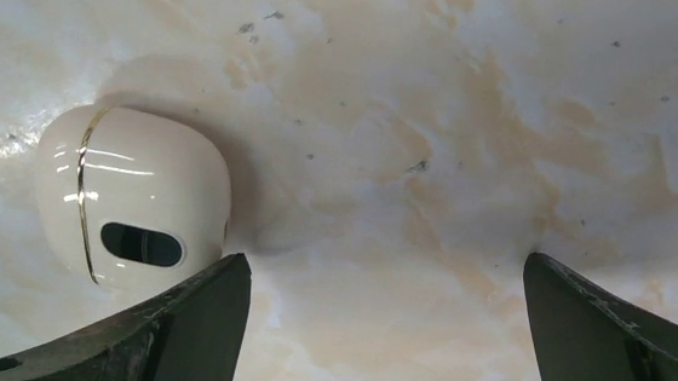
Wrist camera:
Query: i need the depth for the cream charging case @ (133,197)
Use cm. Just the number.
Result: 12.3
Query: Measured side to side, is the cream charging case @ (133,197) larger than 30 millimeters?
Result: yes
